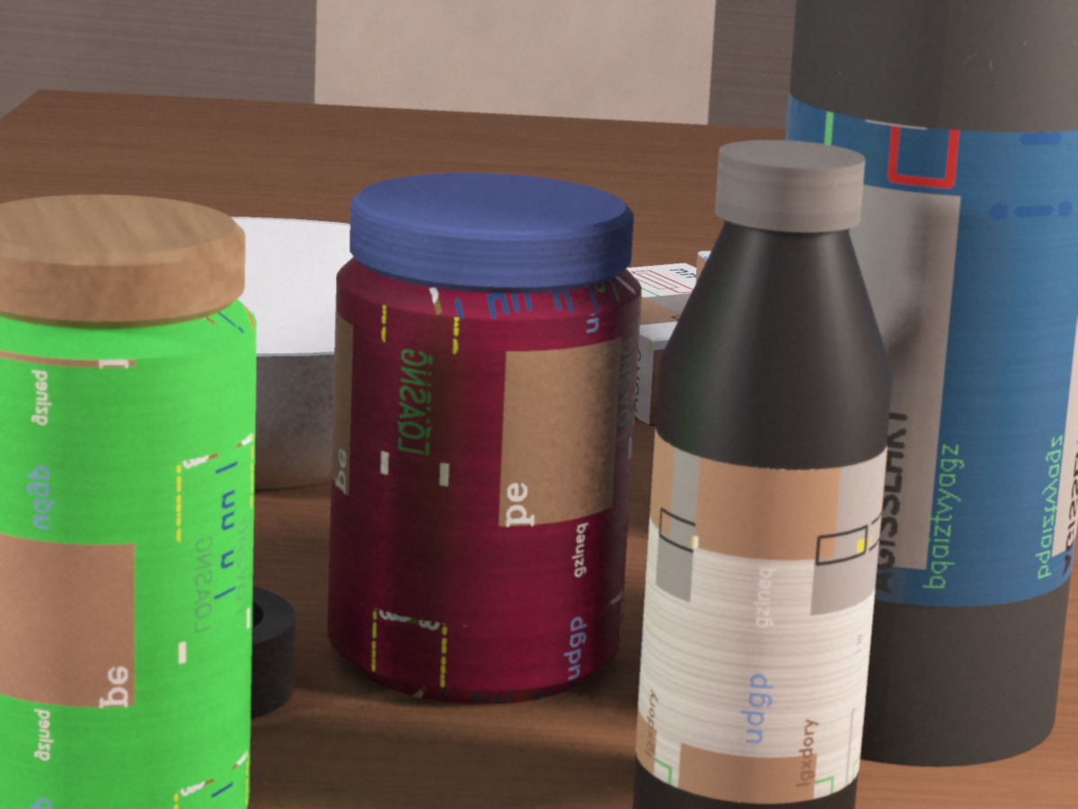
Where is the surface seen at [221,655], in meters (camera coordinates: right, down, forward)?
(-0.065, 0.051, 0.538)

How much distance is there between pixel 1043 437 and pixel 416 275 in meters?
0.148

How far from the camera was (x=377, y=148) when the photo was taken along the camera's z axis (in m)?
1.299

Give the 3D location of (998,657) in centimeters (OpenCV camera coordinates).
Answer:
(10.7, 5.9, 61.0)

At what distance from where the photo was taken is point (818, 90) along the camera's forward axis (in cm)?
58.9

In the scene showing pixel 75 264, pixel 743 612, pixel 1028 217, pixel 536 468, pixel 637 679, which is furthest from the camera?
pixel 637 679

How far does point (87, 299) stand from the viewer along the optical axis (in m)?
0.504

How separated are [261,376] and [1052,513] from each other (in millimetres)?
232

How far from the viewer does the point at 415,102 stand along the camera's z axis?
219.7cm

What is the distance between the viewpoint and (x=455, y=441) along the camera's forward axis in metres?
0.613

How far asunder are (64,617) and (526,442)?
5.32 inches

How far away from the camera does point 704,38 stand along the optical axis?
217.2 cm

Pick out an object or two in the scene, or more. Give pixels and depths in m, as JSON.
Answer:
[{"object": "bottle", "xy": [765, 500], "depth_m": 0.536}]

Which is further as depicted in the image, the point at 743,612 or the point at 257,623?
the point at 257,623

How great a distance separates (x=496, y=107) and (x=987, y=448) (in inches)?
64.12

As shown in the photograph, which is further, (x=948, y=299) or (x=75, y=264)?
(x=948, y=299)

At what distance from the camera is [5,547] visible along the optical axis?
1.704 ft

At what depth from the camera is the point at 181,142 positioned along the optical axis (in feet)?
4.238
